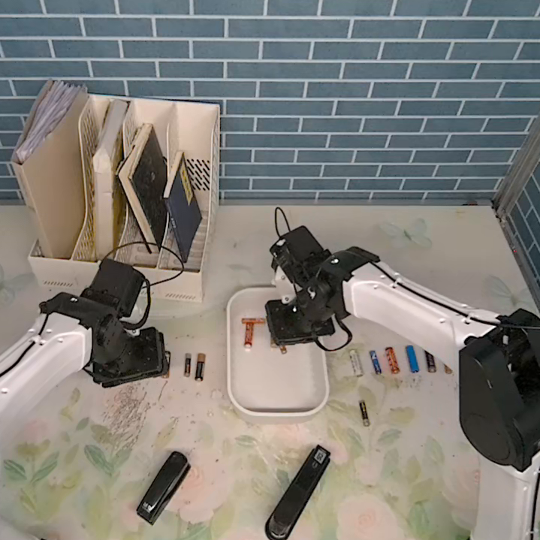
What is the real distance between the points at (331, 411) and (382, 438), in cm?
9.0
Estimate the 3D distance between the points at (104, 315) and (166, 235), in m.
0.424
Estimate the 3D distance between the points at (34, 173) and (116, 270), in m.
0.262
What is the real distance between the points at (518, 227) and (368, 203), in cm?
33.3
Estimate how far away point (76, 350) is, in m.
0.601
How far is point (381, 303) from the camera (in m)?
0.628
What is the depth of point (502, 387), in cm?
51.2
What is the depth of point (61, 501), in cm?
83.5
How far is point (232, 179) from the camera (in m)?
1.239
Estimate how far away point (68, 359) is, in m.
0.586
